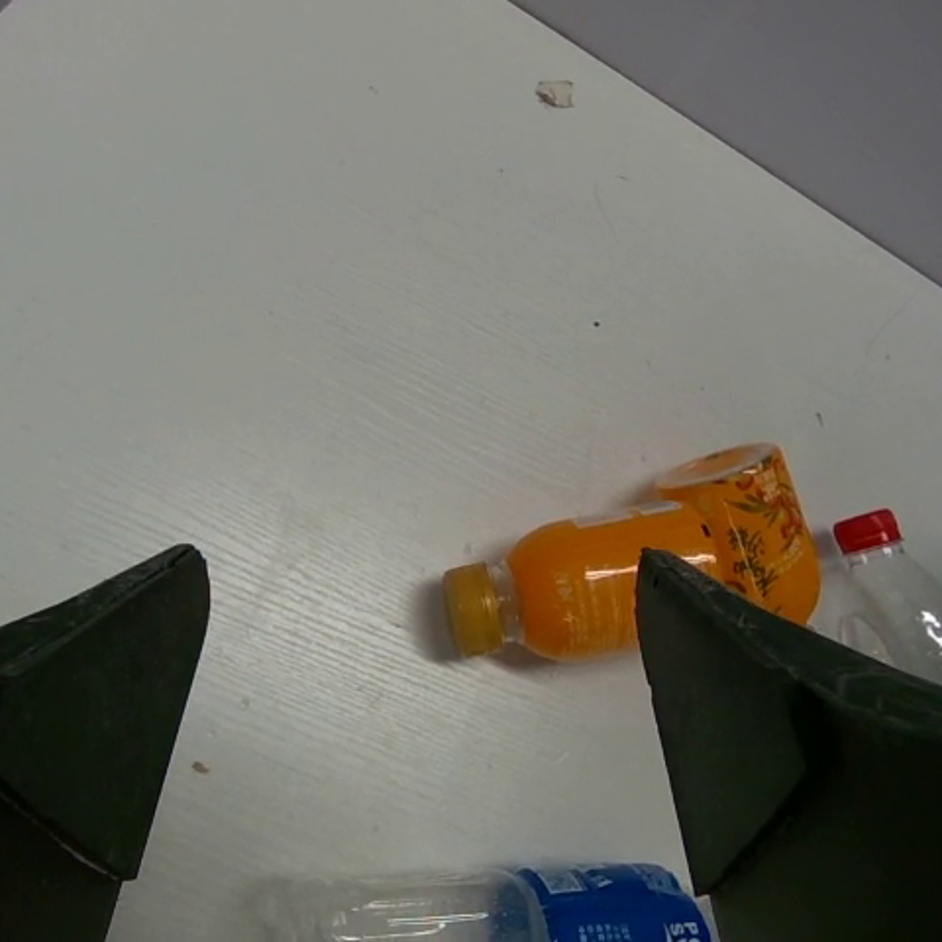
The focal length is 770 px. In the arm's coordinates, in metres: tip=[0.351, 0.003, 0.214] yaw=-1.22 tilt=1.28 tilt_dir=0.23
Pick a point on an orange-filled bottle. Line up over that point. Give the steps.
Orange-filled bottle: at (560, 597)
Spot straight below the gripper: (257, 679)
Offset right in the picture ≈ 0.114 m
Offset up in the picture ≈ 0.033 m
Picture right, in the arm's axes = (cos(yaw), sin(yaw)) = (cos(-1.22), sin(-1.22)) = (0.344, -0.939)
Picture up, in the arm's axes = (-sin(yaw), cos(yaw)) = (0.939, 0.344)
Move = offset right × picture right + offset up × picture up = 0.114 × (0.344, -0.939) + 0.033 × (0.939, 0.344) = (0.070, -0.096) m
Goal = tip + move = (0.351, 0.003) + (0.070, -0.096) = (0.421, -0.093) m
Length of the move = √(0.070² + (-0.096)²) = 0.119 m
Already lined up (within 0.02 m)? 0.119 ≥ 0.02, so no
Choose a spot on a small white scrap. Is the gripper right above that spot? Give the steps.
Small white scrap: at (554, 93)
Spot straight below the gripper: (257, 679)
Offset right in the picture ≈ 0.149 m
Offset up in the picture ≈ 0.370 m
Picture right, in the arm's axes = (cos(yaw), sin(yaw)) = (cos(-1.22), sin(-1.22)) = (0.344, -0.939)
Picture up, in the arm's axes = (-sin(yaw), cos(yaw)) = (0.939, 0.344)
Move = offset right × picture right + offset up × picture up = 0.149 × (0.344, -0.939) + 0.370 × (0.939, 0.344) = (0.399, -0.013) m
Goal = tip + move = (0.351, 0.003) + (0.399, -0.013) = (0.750, -0.010) m
Length of the move = √(0.399² + (-0.013)²) = 0.399 m
Lined up (within 0.02 m)? 0.399 ≥ 0.02, so no
